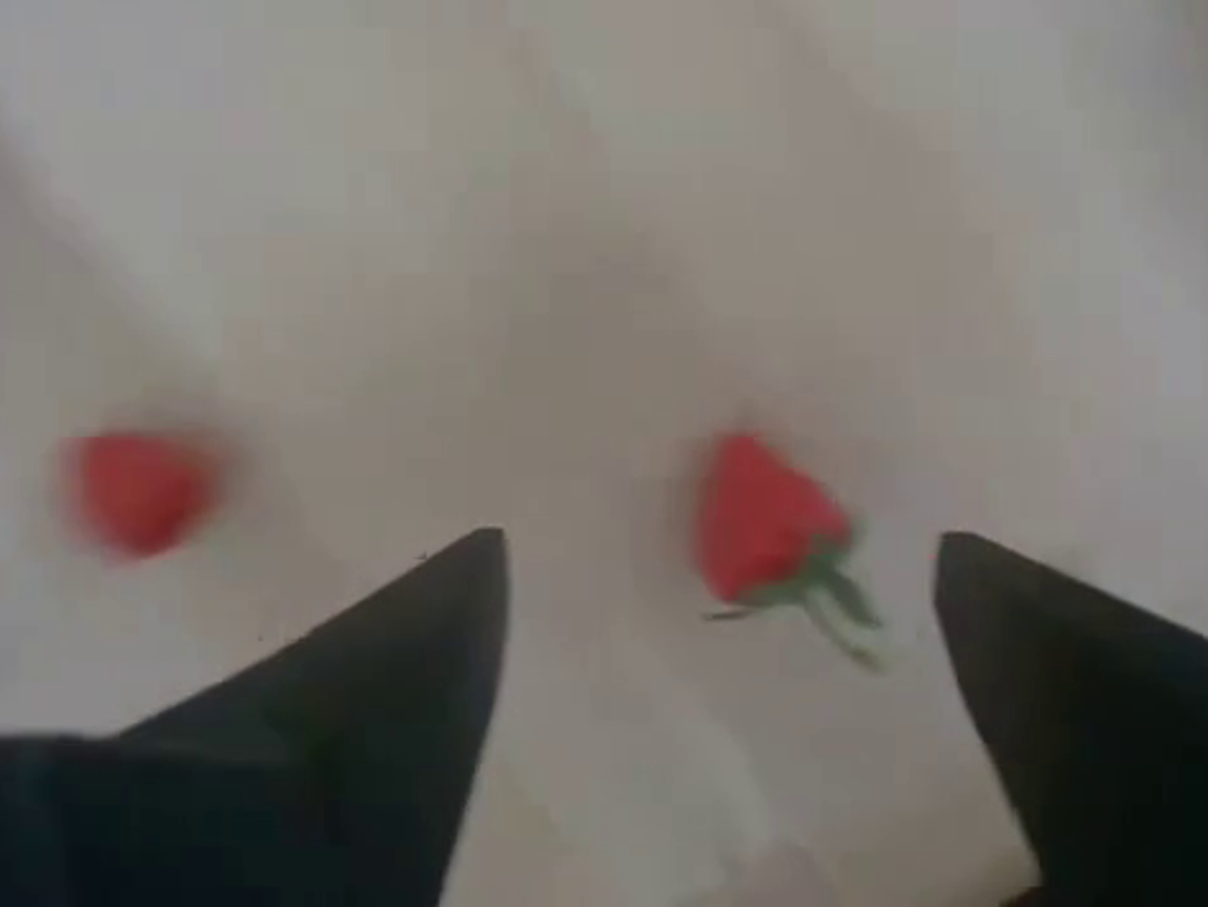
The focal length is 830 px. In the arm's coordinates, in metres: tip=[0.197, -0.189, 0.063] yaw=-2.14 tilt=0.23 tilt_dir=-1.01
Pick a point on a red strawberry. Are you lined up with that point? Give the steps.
Red strawberry: pixel (146, 476)
Where the gripper would land: (648, 485)
Error right in the picture ≈ -0.099 m
Error up in the picture ≈ 0.004 m
Picture right, in the arm's axes = (cos(yaw), sin(yaw)) = (cos(-2.14), sin(-2.14)) = (-0.539, -0.842)
Picture up, in the arm's axes = (-sin(yaw), cos(yaw)) = (0.842, -0.539)
Move = error right × picture right + error up × picture up = -0.099 × (-0.539, -0.842) + 0.004 × (0.842, -0.539) = (0.057, 0.081) m
Goal = tip + move = (0.197, -0.189) + (0.057, 0.081) = (0.254, -0.108) m
Distance to move = √(0.057² + 0.081²) = 0.099 m
Lined up (within 0.02 m)? 0.099 ≥ 0.02, so no
